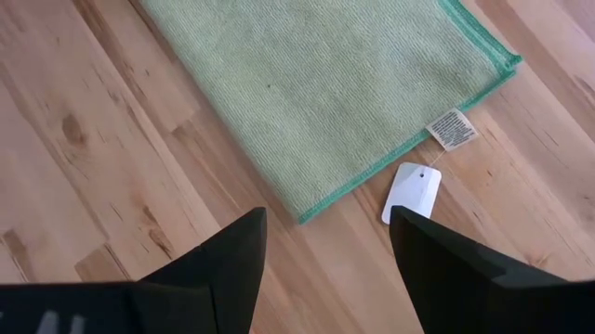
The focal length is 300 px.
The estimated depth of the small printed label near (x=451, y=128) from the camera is 23.1 cm.
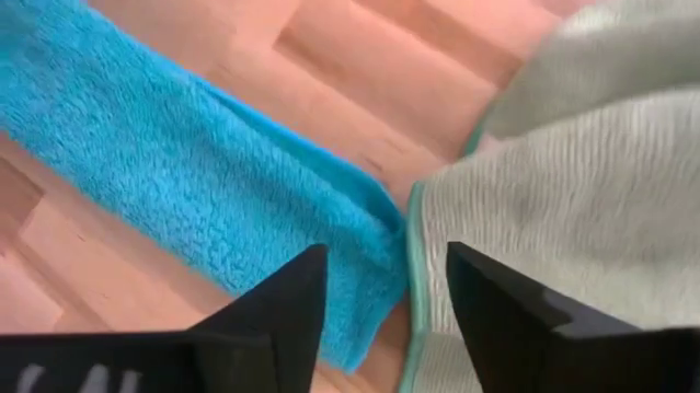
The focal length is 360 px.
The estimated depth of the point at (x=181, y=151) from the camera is 18.7 cm.
